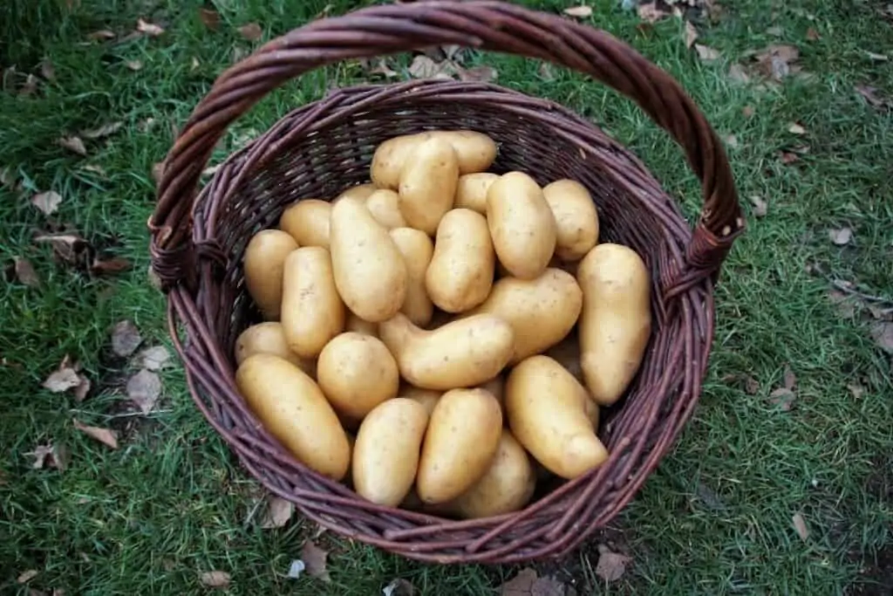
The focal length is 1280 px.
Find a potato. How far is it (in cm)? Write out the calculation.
Pixel: (612, 319)
Endpoints: (609, 405), (616, 244)
Size in the image = sqrt((616 - 609)^2 + (405 - 244)^2) = 161 px
Real size ≈ 10.2 cm
Distance from the camera = focal length * real size / size in the image = 1280 * 10.2 / 161 = 81.1 cm
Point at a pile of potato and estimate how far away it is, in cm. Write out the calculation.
Pixel: (443, 331)
Endpoints: (235, 345), (650, 317)
Size in the image = sqrt((650 - 235)^2 + (345 - 317)^2) = 416 px
Real size ≈ 25.8 cm
Distance from the camera = focal length * real size / size in the image = 1280 * 25.8 / 416 = 79.4 cm
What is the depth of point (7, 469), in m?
0.91
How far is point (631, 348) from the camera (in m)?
0.81
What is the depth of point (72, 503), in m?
0.91
